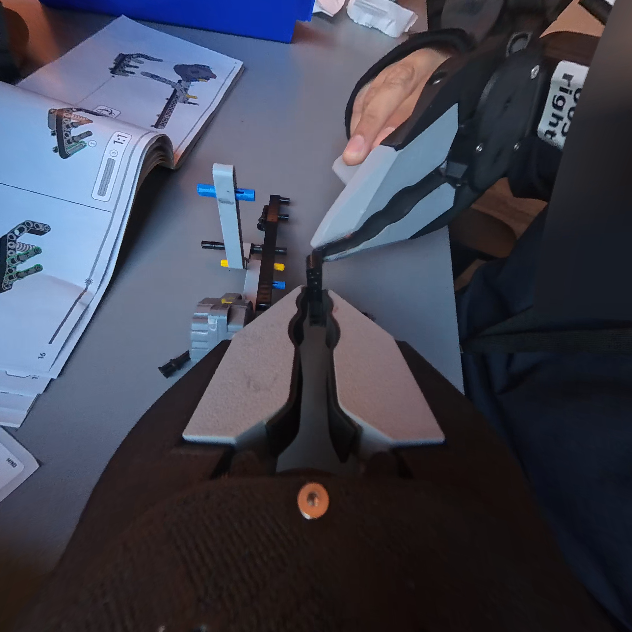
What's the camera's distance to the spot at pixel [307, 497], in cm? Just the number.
5.2

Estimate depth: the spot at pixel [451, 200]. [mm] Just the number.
180

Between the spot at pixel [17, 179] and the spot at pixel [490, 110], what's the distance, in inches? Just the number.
10.6

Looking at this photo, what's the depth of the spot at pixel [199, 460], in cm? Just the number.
6.0

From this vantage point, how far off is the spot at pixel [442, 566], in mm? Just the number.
42

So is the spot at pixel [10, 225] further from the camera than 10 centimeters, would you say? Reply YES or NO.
YES

